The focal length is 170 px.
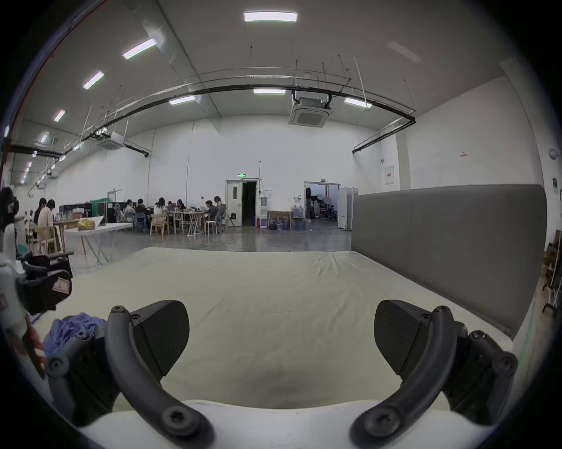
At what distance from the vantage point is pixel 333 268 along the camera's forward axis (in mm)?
1002

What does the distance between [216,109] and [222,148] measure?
6.234ft

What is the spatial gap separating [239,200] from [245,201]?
37.7cm

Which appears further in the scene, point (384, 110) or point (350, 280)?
point (384, 110)

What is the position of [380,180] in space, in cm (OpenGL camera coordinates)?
(524.6, 236.0, -760.8)

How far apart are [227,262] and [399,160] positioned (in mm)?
8468

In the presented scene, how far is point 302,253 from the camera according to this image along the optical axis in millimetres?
1361

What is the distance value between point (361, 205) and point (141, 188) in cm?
983.1

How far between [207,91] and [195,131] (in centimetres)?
480.4

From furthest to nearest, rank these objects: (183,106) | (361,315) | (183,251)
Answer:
1. (183,106)
2. (183,251)
3. (361,315)

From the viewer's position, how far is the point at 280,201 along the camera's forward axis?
740.5 cm

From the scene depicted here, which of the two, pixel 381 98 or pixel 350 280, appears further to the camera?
pixel 381 98

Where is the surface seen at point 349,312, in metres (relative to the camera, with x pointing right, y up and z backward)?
(0.255, -0.328, -0.533)

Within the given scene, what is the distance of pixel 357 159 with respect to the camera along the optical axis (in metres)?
7.44

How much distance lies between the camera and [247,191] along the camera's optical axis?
7.55 meters

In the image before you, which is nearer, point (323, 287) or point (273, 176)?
point (323, 287)

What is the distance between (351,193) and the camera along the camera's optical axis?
646.7 cm

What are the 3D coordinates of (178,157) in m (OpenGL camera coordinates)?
(-5.049, 3.289, -6.766)

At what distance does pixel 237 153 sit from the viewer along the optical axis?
703.2 cm

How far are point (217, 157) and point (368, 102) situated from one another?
648.4cm

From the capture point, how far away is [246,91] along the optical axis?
4.99 m

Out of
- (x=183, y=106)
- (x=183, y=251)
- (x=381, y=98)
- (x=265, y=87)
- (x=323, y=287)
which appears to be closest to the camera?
(x=323, y=287)

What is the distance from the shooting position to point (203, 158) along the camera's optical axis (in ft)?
22.67
